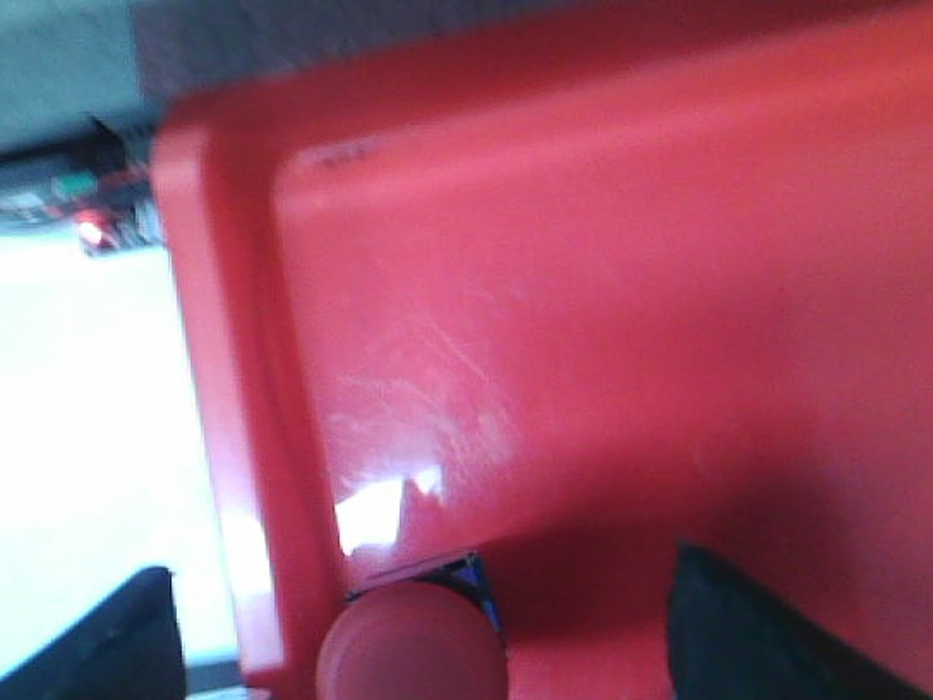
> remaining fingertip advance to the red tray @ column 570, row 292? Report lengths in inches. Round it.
6 inches
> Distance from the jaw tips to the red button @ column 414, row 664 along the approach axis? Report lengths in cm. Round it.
4 centimeters
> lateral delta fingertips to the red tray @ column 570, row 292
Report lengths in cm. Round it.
right by 4 centimeters
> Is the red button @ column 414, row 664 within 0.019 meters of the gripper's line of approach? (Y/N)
N
